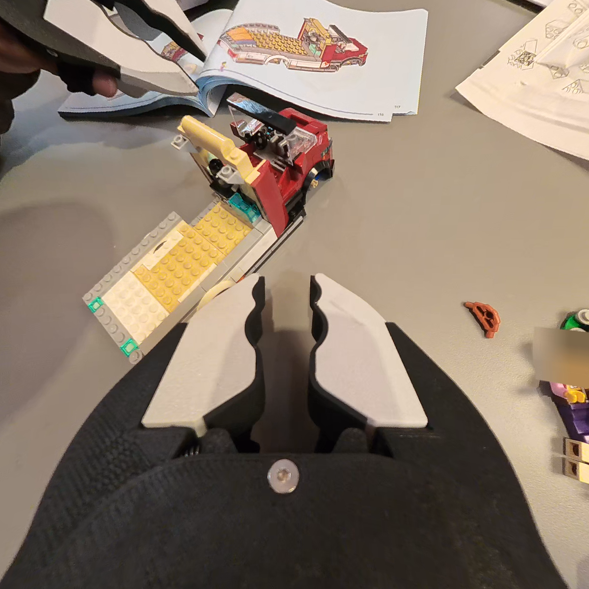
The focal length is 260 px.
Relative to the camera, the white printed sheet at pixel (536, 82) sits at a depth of 18.3 cm.
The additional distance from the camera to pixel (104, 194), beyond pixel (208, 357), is 15.1 cm.
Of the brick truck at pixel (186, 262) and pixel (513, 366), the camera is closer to pixel (513, 366).
